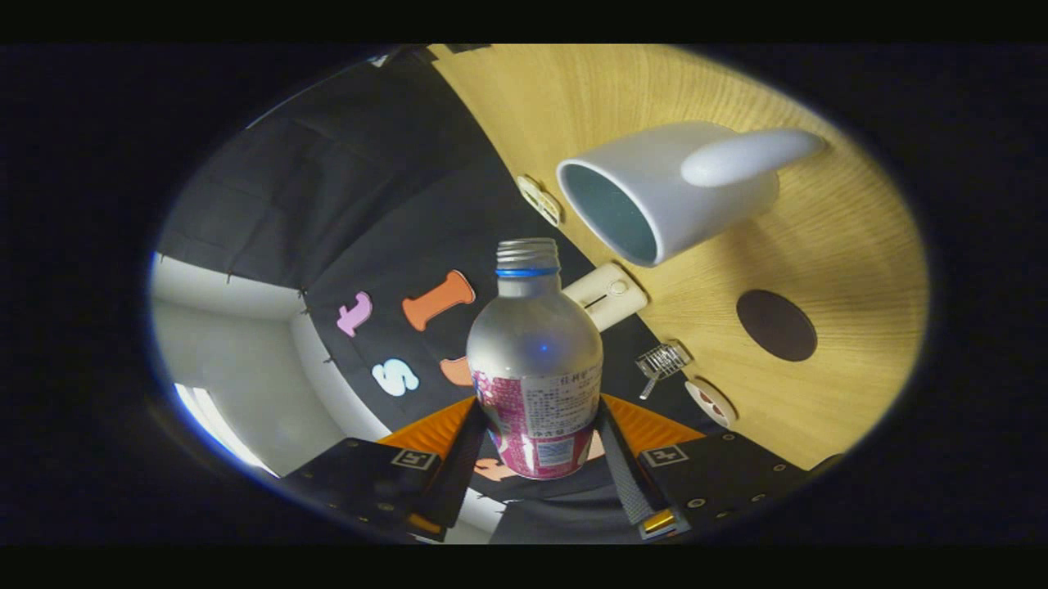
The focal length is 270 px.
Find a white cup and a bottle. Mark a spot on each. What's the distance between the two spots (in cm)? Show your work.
White cup: pixel (660, 186), depth ~ 8.2 cm
Bottle: pixel (533, 342), depth ~ 10.2 cm
Gap in the image plane ~ 8.1 cm
Depth gap = 10.2 - 8.2 = 2.0 cm
Straight-line distance = sqrt(gap in the image plane**2 + depth gap**2) = sqrt(8.1**2 + 2.0**2) = 8.3 cm
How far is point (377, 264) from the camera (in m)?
0.916
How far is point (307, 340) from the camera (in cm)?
127.1
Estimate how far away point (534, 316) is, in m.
0.106
